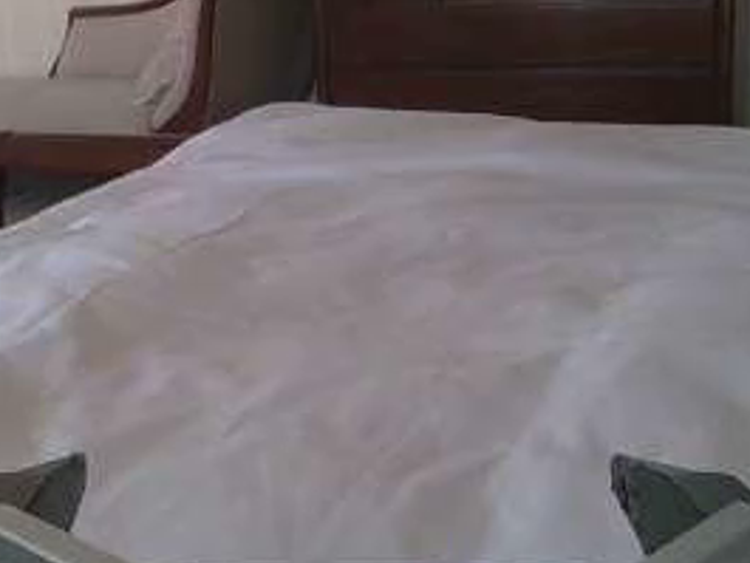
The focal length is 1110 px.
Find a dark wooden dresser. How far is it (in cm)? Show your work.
Location: (558, 9)
Endpoints: (318, 9), (737, 9)
Size in the image = 737 - 318 = 419 px
Actual size ~ 112.0 cm
Distance from the camera = focal length * actual size / size in the image = 1110 * 112.0 / 419 = 296.7 cm
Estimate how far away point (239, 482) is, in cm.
59.0
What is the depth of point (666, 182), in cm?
110.2
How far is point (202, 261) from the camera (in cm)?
94.7
